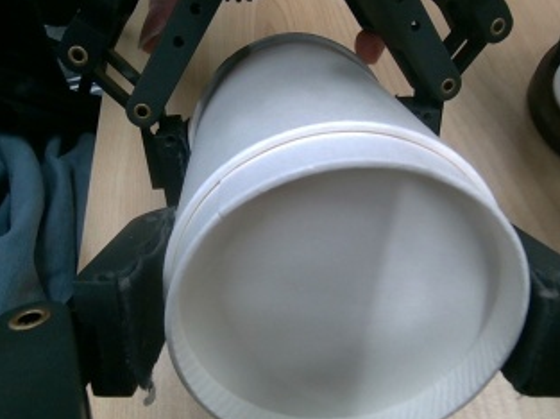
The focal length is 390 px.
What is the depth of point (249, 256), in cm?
6.5
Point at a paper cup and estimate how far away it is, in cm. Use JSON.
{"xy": [347, 276], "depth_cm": 6.7}
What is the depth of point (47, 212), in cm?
22.7
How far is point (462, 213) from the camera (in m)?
0.063
